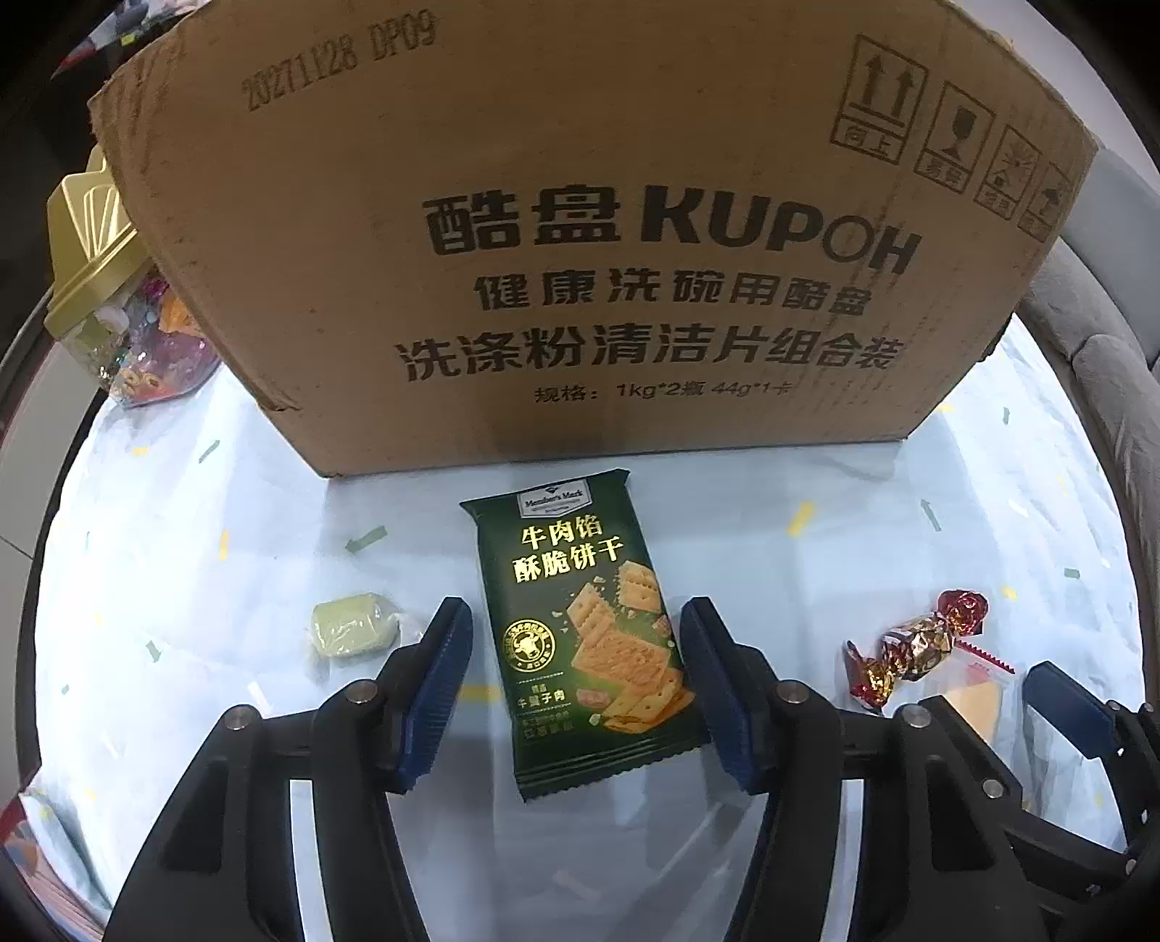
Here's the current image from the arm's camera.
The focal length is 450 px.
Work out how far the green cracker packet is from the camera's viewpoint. ~0.105 m
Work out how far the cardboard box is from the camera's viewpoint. ~0.068 m
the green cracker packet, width ~0.046 m
